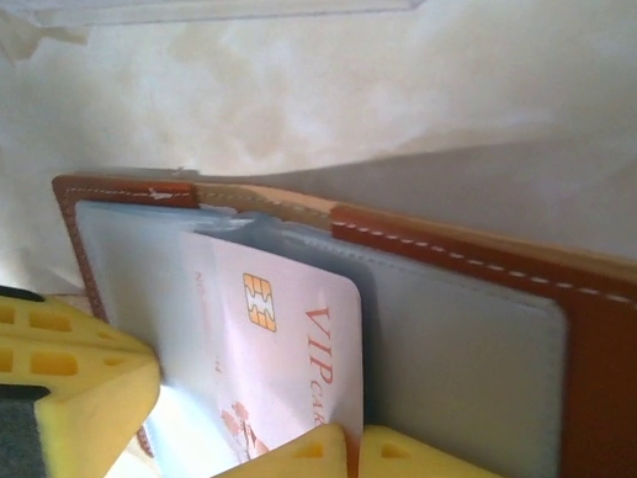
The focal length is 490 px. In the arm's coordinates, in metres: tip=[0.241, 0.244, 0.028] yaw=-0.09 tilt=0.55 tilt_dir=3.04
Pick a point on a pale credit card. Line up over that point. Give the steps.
Pale credit card: pixel (281, 336)
Going straight down, the gripper lands at: (377, 423)
Offset right in the picture: about -0.021 m
Offset up in the picture: about 0.017 m
Picture right, in the arm's axes = (cos(yaw), sin(yaw)) = (cos(-0.09), sin(-0.09)) = (0.996, -0.090)
Picture up, in the arm's axes = (-sin(yaw), cos(yaw)) = (0.090, 0.996)
Move = offset right * picture right + offset up * picture up = -0.021 * (0.996, -0.090) + 0.017 * (0.090, 0.996) = (-0.019, 0.019) m
Target = tip + move = (0.241, 0.244) + (-0.019, 0.019) = (0.222, 0.263) m
Length of the move = sqrt((-0.019)^2 + 0.019^2) = 0.027 m
Already lined up (within 0.02 m)? 0.027 >= 0.02, so no
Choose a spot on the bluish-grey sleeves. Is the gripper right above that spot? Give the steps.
Bluish-grey sleeves: pixel (125, 287)
Going straight down, the gripper lands at: (377, 423)
Offset right in the picture: about -0.080 m
Offset up in the picture: about 0.010 m
Picture right, in the arm's axes = (cos(yaw), sin(yaw)) = (cos(-0.09), sin(-0.09)) = (0.996, -0.090)
Picture up, in the arm's axes = (-sin(yaw), cos(yaw)) = (0.090, 0.996)
Move = offset right * picture right + offset up * picture up = -0.080 * (0.996, -0.090) + 0.010 * (0.090, 0.996) = (-0.079, 0.017) m
Target = tip + move = (0.241, 0.244) + (-0.079, 0.017) = (0.162, 0.261) m
Length of the move = sqrt((-0.079)^2 + 0.017^2) = 0.081 m
Lined up (within 0.02 m)? 0.081 >= 0.02, so no
